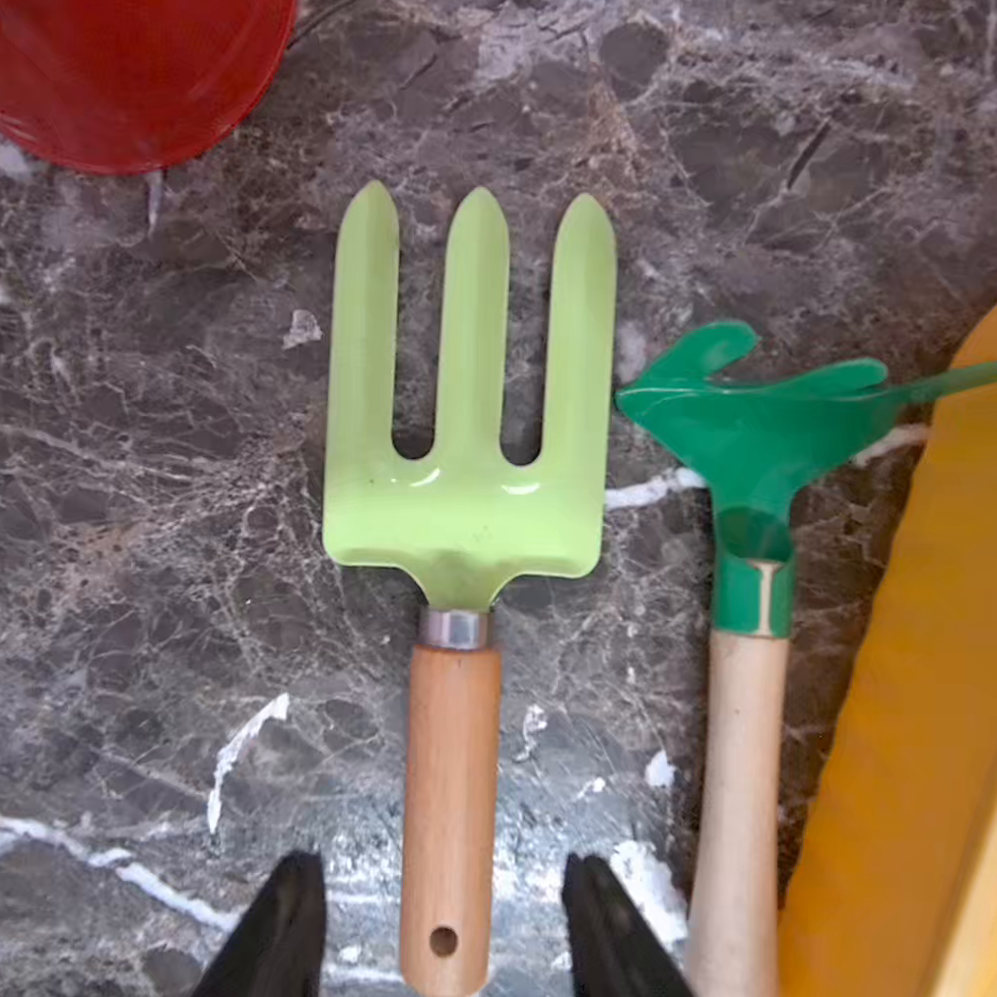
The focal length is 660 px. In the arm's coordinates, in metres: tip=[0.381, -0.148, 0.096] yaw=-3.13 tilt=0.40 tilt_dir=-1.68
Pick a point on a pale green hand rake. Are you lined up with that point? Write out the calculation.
Pale green hand rake: pixel (472, 520)
Spot straight below the gripper: (433, 725)
Error right in the picture ≈ 0.011 m
Error up in the picture ≈ 0.045 m
Picture right, in the arm's axes = (cos(yaw), sin(yaw)) = (cos(-3.13), sin(-3.13)) = (-1.000, -0.012)
Picture up, in the arm's axes = (-sin(yaw), cos(yaw)) = (0.012, -1.000)
Move = error right * picture right + error up * picture up = 0.011 * (-1.000, -0.012) + 0.045 * (0.012, -1.000) = (-0.010, -0.045) m
Goal = tip + move = (0.381, -0.148) + (-0.010, -0.045) = (0.371, -0.193) m
Length of the move = sqrt((-0.010)^2 + (-0.045)^2) = 0.046 m
Lined up (within 0.02 m)? 0.046 >= 0.02, so no
